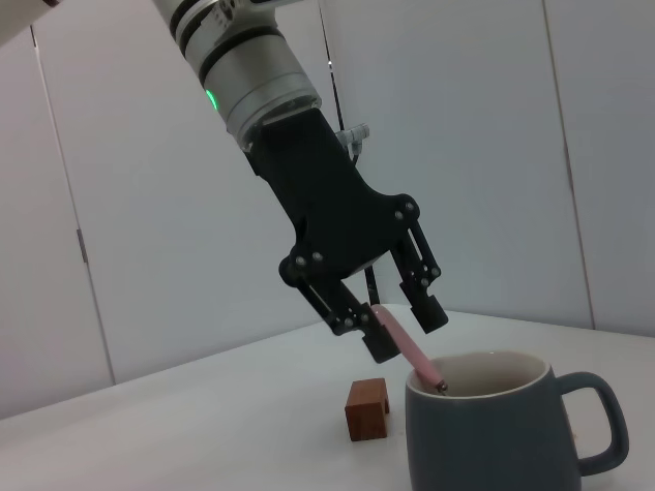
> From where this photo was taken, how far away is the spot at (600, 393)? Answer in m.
0.358 m.
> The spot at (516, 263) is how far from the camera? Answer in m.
0.783 m.
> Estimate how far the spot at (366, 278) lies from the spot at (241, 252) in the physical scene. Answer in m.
0.226 m.
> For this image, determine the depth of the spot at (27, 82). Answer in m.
0.822 m.
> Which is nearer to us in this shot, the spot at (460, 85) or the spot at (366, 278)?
The spot at (460, 85).
